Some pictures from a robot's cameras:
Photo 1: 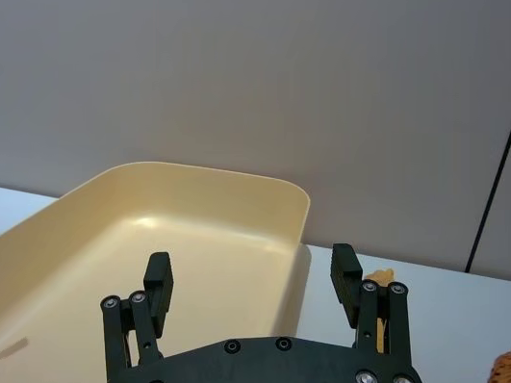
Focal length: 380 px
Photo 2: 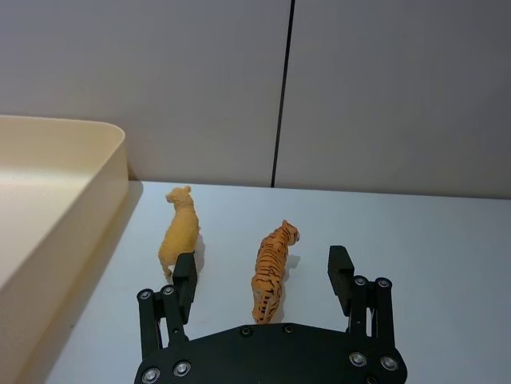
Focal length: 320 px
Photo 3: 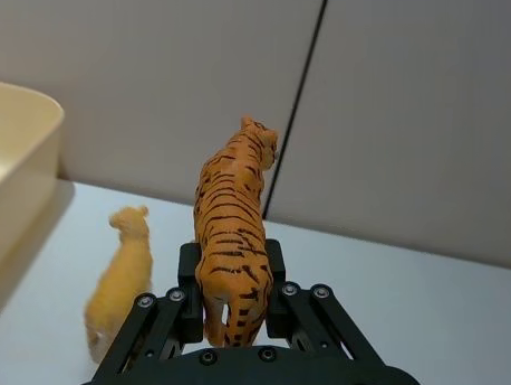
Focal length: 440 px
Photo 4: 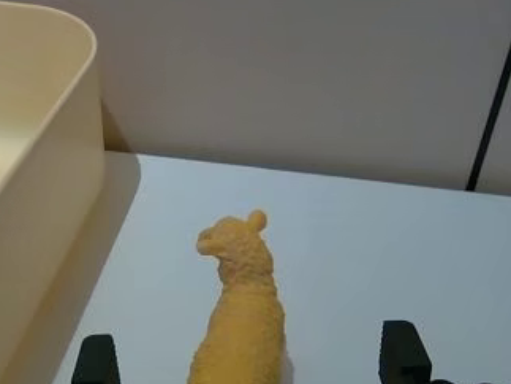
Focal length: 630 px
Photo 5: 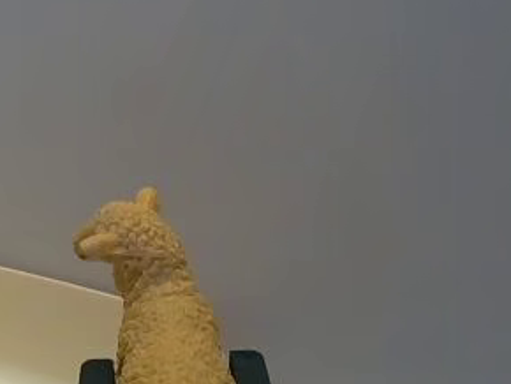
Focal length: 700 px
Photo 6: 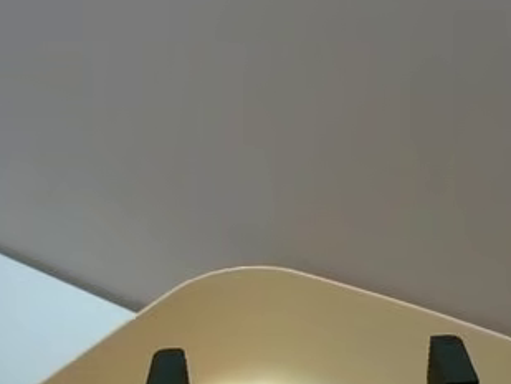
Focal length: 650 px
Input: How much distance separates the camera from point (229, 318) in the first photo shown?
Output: 36.1cm.
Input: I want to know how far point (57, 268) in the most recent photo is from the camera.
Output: 50.6cm.
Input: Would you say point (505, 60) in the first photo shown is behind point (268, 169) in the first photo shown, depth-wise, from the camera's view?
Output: No.
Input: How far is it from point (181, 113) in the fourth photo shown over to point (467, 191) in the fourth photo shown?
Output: 15.4cm.
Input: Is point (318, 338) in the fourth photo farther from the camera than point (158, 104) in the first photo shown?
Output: No.
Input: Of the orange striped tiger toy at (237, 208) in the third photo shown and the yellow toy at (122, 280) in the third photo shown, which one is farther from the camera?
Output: The yellow toy.
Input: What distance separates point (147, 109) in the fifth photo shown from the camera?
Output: 34.0cm.
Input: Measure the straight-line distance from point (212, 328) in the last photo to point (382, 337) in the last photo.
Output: 9.8cm.
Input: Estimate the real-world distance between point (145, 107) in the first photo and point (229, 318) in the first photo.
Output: 25.7cm.
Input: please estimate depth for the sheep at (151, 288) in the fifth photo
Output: 16.7cm.
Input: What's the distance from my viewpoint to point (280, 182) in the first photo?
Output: 43.2cm.
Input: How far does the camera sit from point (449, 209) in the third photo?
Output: 41.4cm.
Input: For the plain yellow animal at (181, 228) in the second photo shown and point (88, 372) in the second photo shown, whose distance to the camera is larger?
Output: The plain yellow animal at (181, 228) in the second photo shown.
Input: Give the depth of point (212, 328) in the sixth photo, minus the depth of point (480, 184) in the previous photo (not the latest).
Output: 5.1cm.
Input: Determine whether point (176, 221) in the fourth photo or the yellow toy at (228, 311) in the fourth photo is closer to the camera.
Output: The yellow toy at (228, 311) in the fourth photo.
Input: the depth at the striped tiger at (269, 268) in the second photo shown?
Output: 24.6cm.
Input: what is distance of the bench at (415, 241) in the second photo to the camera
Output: 36.9cm.
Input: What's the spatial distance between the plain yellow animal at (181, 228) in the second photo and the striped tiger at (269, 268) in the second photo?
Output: 8.7cm.
